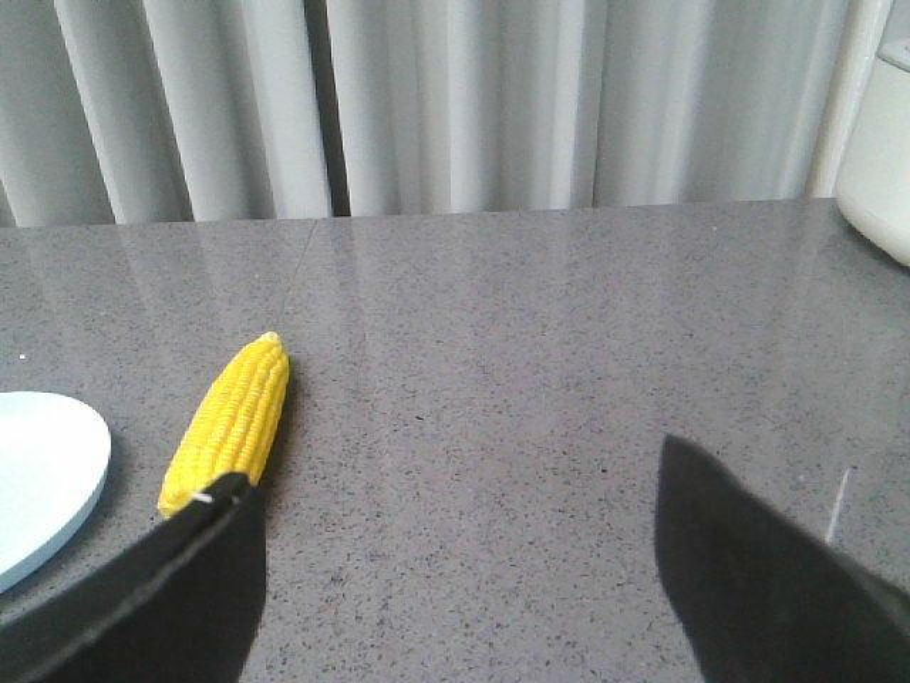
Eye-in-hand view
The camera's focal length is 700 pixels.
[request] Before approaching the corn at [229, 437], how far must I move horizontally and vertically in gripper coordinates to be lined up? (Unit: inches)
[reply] Left: 5.0 inches, down: 4.9 inches.
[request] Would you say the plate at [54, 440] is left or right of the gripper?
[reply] Left.
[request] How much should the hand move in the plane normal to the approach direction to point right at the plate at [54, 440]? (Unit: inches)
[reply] Left: 10.2 inches, down: 6.2 inches.
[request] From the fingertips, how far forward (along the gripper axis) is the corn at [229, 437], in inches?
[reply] Approx. 9.7 inches.
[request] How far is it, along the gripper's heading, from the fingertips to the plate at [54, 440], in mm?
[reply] Approx. 299 millimetres.
